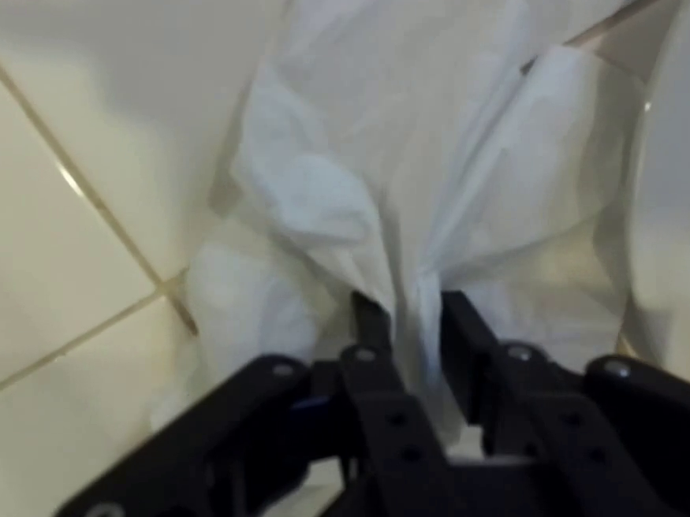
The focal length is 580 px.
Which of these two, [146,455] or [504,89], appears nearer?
[146,455]

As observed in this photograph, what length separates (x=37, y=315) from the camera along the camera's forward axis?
0.546ft

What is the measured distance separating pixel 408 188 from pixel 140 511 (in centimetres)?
9.7

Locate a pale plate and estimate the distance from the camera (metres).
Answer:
(686, 239), 0.155 metres

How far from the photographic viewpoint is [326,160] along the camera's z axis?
14.9cm

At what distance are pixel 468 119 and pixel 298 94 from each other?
0.140ft

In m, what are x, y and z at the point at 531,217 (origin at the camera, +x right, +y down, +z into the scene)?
(0.050, -0.011, 0.159)

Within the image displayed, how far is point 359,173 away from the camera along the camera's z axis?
150mm

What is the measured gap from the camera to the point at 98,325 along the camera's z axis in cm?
16.9

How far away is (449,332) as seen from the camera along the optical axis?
0.157 metres

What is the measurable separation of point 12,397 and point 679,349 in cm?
19.6

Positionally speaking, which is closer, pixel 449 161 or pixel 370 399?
pixel 370 399

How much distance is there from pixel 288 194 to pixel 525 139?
2.47 inches

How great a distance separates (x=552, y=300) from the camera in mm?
171

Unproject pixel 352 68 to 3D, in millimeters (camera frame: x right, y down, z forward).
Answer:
(2, -48, 147)

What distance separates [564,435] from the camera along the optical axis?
3.77 inches

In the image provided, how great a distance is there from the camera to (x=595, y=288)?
6.77 inches
